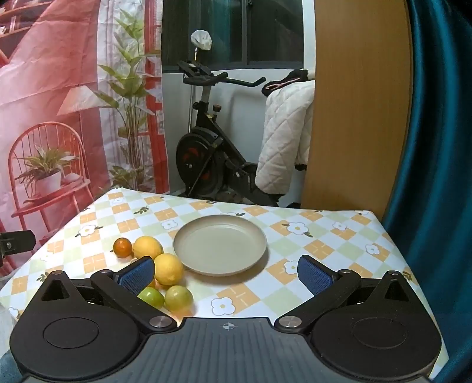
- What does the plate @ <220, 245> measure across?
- 19 cm
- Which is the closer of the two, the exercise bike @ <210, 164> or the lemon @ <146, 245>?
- the lemon
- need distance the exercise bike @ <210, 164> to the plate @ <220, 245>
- 102 cm
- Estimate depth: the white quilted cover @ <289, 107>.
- 79 cm
